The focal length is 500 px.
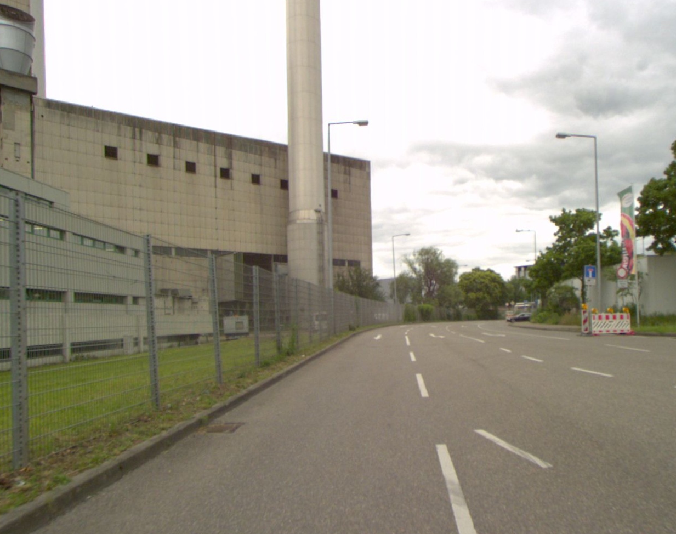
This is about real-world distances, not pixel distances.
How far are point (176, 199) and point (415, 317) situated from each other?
36249 millimetres

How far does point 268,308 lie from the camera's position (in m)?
13.2

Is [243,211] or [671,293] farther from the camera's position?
[243,211]

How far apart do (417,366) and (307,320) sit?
19.6 feet

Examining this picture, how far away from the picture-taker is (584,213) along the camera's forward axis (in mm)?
38687

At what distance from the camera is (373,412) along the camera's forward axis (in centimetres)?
787

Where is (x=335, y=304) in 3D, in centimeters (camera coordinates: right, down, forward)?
(-5, 201, 2626)

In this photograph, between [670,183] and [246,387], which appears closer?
[246,387]

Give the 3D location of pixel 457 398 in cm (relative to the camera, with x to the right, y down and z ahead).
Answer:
(214, 234, 854)

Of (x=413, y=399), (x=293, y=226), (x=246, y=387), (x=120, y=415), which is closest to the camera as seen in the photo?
(x=120, y=415)

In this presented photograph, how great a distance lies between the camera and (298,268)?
74486 mm

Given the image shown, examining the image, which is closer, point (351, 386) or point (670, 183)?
point (351, 386)

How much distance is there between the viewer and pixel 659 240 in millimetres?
29770

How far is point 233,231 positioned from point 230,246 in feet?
8.09

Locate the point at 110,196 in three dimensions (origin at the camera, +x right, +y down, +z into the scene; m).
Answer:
(-27.72, -8.35, 66.31)

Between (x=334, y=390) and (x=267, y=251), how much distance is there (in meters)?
69.6

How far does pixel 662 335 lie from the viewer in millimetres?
21218

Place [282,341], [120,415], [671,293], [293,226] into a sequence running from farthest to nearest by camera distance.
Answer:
[293,226] > [671,293] > [282,341] > [120,415]

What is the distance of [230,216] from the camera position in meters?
75.8

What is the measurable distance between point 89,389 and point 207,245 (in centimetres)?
6397

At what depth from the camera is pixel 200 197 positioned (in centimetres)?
7339

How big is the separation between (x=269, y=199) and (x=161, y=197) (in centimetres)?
1625

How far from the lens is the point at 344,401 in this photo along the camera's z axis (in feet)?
29.3
